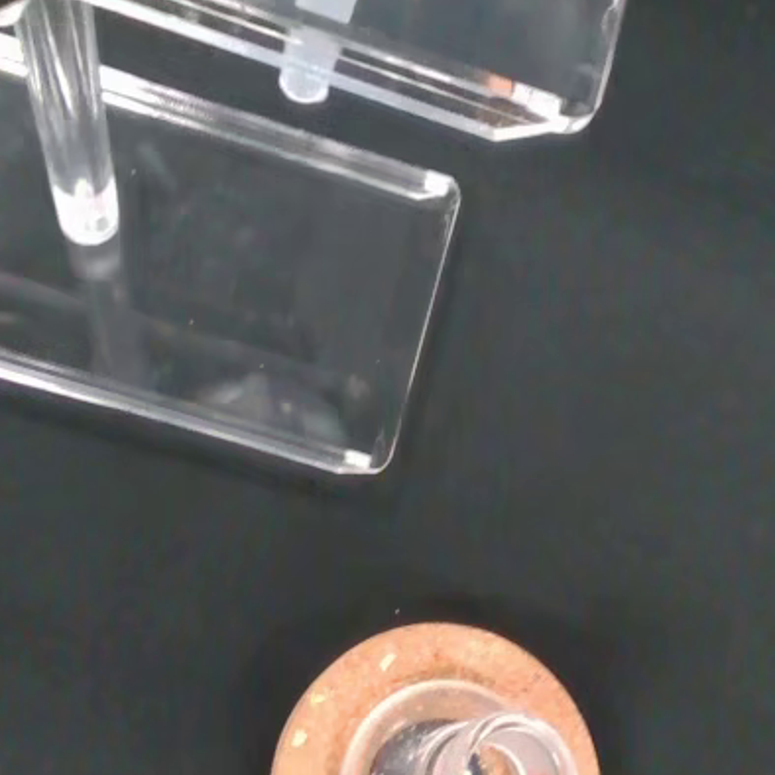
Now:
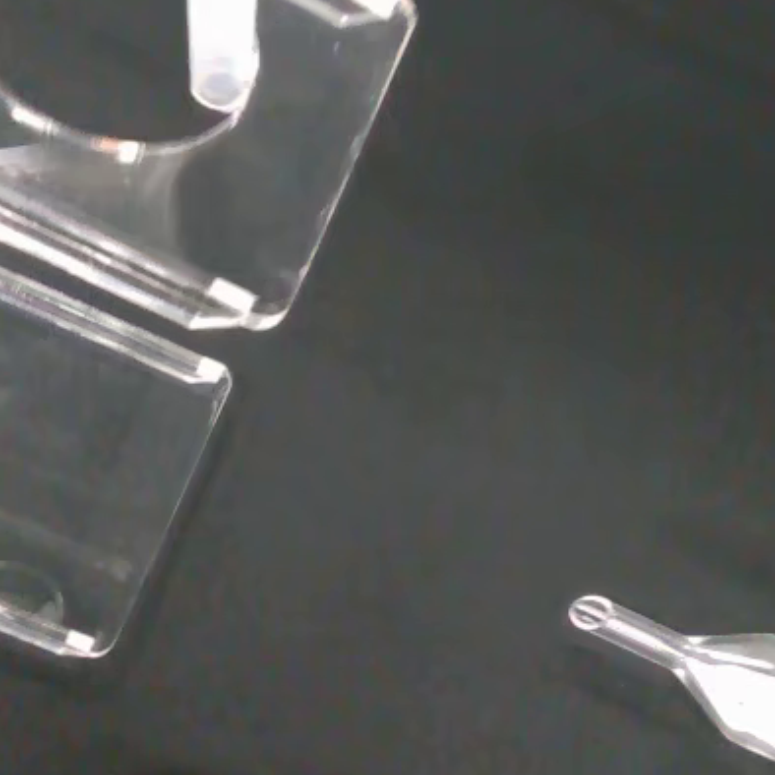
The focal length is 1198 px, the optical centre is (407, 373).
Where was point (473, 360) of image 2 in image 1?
[712, 157]
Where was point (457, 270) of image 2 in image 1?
[688, 59]
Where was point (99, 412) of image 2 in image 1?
[336, 242]
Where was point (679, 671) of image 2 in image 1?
out of view
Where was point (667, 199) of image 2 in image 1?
out of view
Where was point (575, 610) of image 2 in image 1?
out of view
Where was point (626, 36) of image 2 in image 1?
out of view
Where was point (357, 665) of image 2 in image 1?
[615, 479]
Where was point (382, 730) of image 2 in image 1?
[647, 541]
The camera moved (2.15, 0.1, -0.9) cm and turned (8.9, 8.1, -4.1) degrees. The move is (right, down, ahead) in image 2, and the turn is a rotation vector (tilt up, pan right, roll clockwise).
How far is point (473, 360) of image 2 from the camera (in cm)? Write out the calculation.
In image 1: (712, 157)
Lens distortion: small
Without the rotation = (712, 157) rotated by (-8.9, -8.1, 4.1) degrees = (541, 364)
Disparity in x = 541 - 473 = 68 px
Pixels from centre = 541 - 407 = 134 px
Depth = (focal length × move right - pixels from centre × move ahead) / disparity = (1198 × 2.15 - 134 × (-0.9)) / 68 = (2575.7 - (-120.6)) / 68 = 2696.3 / 68 = 39.7 cm
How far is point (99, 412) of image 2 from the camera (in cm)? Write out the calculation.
In image 1: (336, 242)
Lens distortion: small
Without the rotation = (336, 242) rotated by (-8.9, -8.1, 4.1) degrees = (167, 417)
Disparity in x = 167 - 99 = 68 px
Pixels from centre = 167 - 407 = -240 px
Depth = (focal length × move right - pixels from centre × move ahead) / disparity = (1198 × 2.15 - (-240) × (-0.9)) / 68 = (2575.7 - 216) / 68 = 2359.7 / 68 = 34.7 cm
